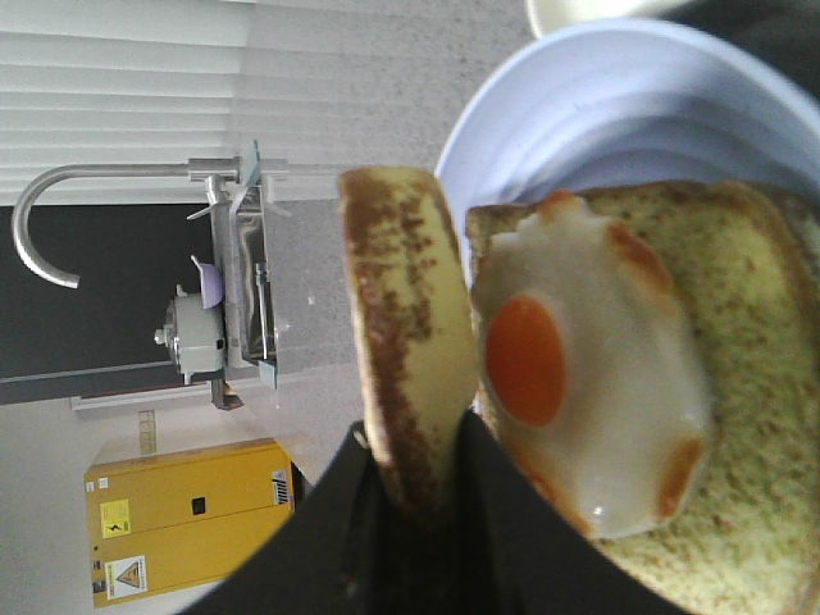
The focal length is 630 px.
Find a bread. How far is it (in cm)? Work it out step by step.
Pixel: (408, 288)
Opposite edges: (395, 167), (435, 520)
Size in pixels = √((435 − 395)² + (520 − 167)²) = 355 px
Physical size ≈ 5.5 cm
Depth = focal length × physical size / size in pixels = 630 × 5.5 / 355 = 9.8 cm
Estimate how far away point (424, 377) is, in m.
0.095
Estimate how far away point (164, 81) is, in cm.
107.2
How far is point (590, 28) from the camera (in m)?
0.157
